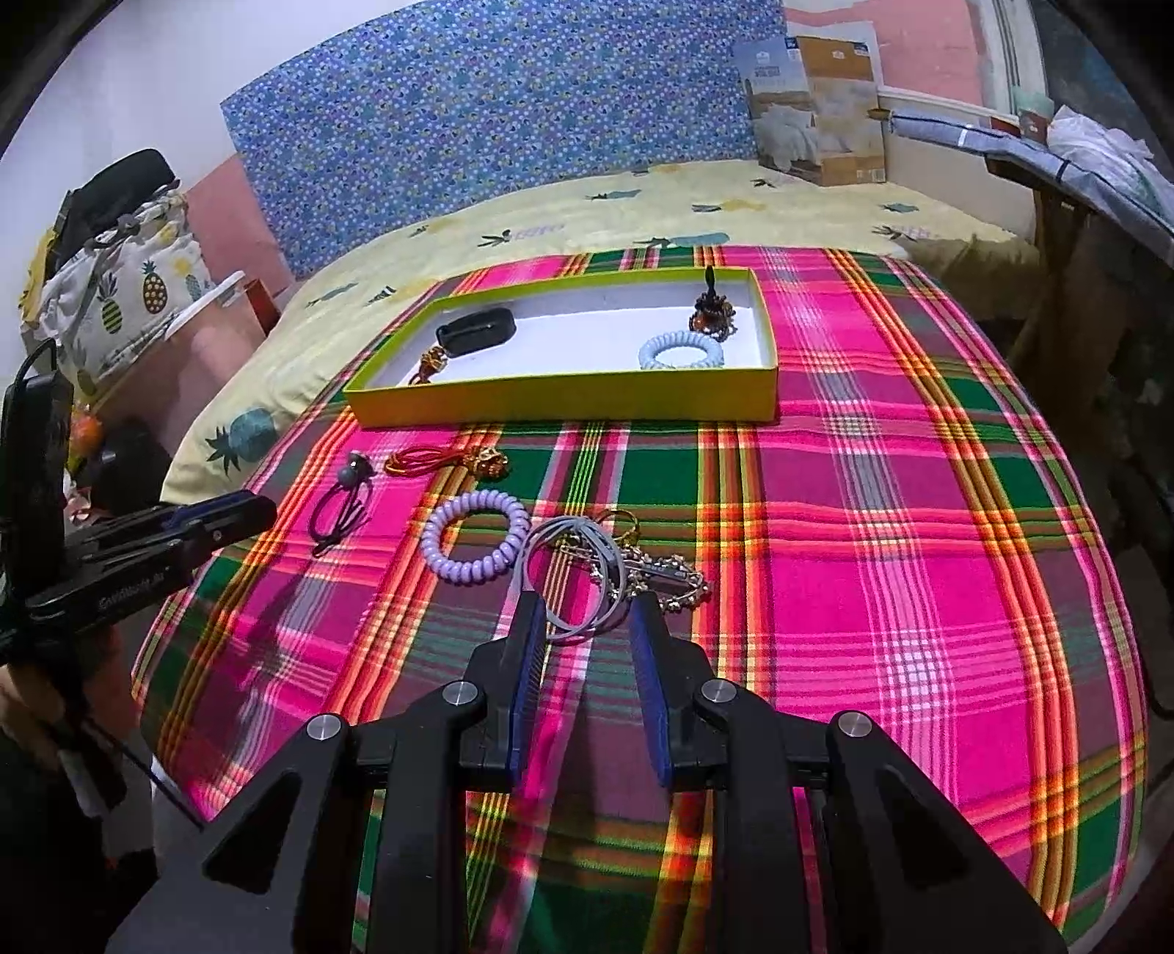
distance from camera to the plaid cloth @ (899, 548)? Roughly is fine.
The plaid cloth @ (899, 548) is at a depth of 16 centimetres.
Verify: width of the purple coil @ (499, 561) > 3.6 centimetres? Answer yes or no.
yes
